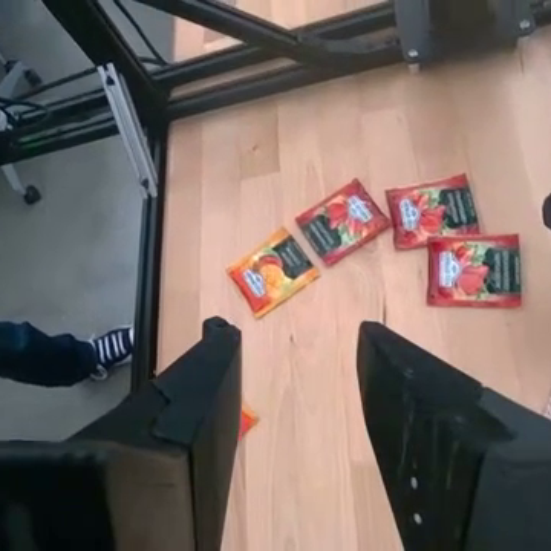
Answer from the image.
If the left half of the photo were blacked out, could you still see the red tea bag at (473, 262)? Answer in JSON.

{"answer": "yes"}

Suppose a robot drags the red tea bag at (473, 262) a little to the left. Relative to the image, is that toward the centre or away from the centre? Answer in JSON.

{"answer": "toward the centre"}

